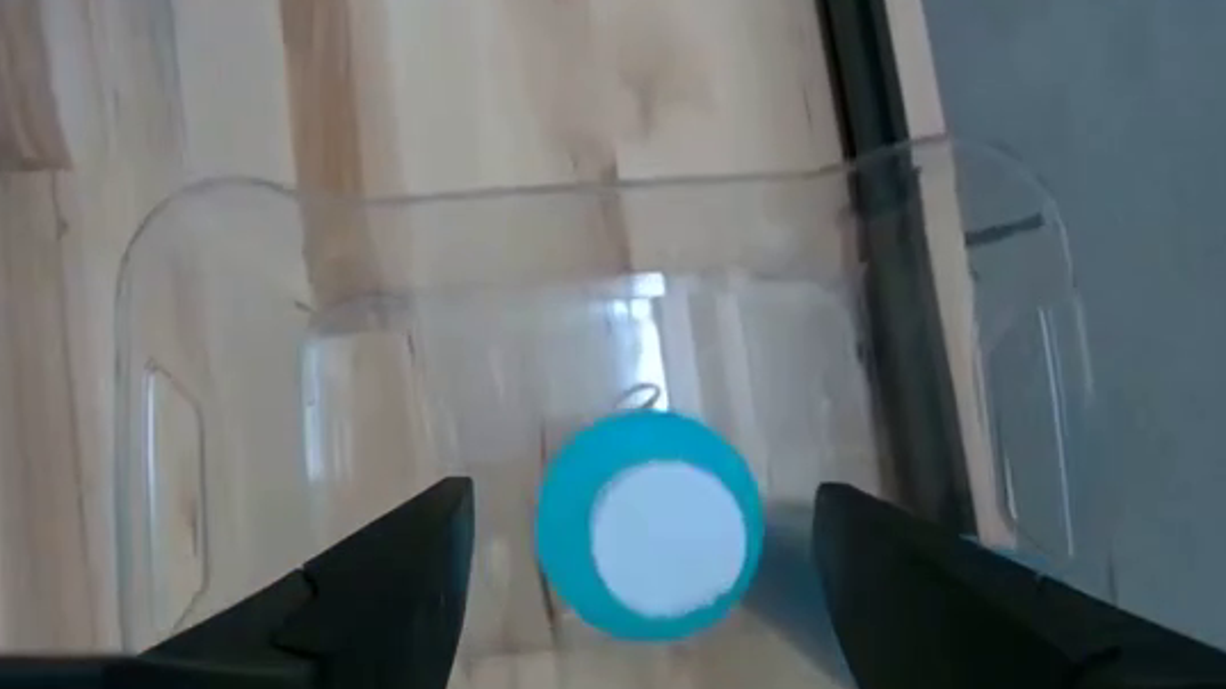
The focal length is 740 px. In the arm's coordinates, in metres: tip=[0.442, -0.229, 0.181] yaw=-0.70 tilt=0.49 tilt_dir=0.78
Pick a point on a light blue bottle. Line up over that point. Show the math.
Light blue bottle: at (649, 525)
Where the gripper would land: (625, 504)
Offset right in the picture ≈ 0.005 m
Offset up in the picture ≈ -0.004 m
Picture right, in the arm's axes = (cos(yaw), sin(yaw)) = (cos(-0.70), sin(-0.70)) = (0.765, -0.644)
Picture up, in the arm's axes = (-sin(yaw), cos(yaw)) = (0.644, 0.765)
Move = offset right × picture right + offset up × picture up = 0.005 × (0.765, -0.644) + (-0.004) × (0.644, 0.765) = (0.001, -0.006) m
New position = tip + move = (0.442, -0.229) + (0.001, -0.006) = (0.443, -0.235) m
Length of the move = √(0.001² + (-0.006)²) = 0.006 m
Lined up to begin with (within 0.02 m)? 0.006 < 0.02, so yes
